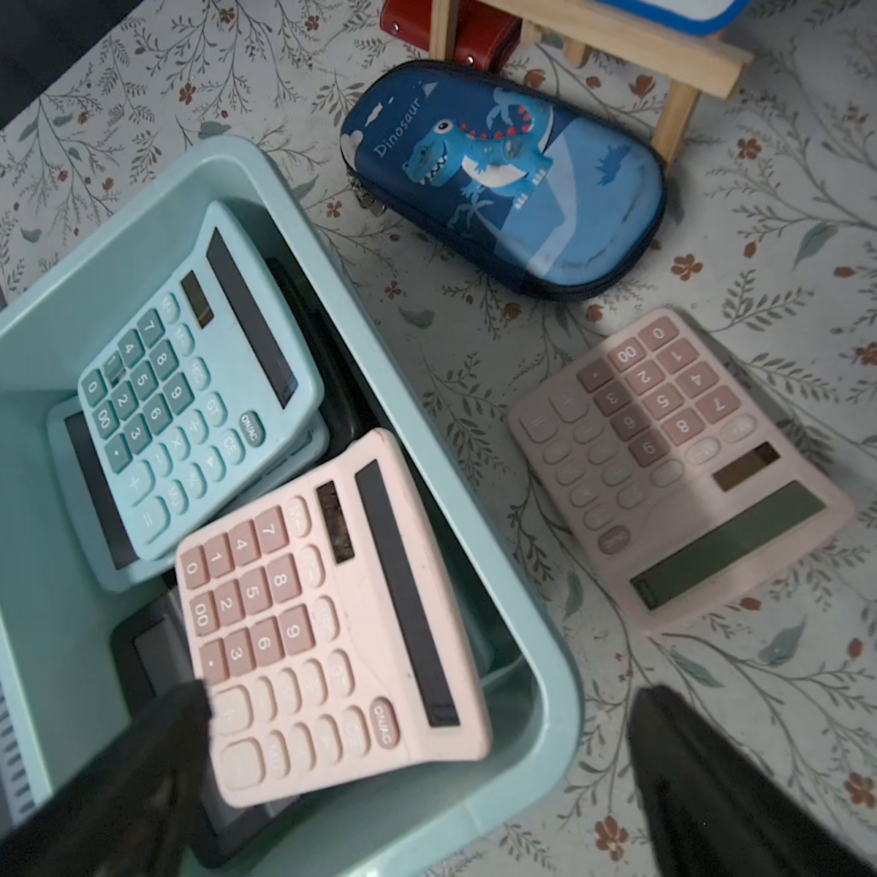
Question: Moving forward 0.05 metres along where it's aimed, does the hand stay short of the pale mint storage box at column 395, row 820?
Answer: No

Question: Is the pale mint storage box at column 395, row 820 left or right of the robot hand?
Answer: Left

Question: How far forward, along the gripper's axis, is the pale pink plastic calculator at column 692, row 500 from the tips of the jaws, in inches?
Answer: 6.5 inches

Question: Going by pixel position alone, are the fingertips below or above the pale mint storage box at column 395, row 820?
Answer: Above

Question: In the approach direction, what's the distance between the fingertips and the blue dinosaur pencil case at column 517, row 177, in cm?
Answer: 27.9 centimetres

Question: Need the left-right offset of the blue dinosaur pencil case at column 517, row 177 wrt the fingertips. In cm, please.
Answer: 5.5 centimetres right

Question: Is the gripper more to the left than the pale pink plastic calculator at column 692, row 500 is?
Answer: Yes

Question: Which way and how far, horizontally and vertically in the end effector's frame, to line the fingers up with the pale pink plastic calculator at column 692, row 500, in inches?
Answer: 5.7 inches right, then 2.6 inches down

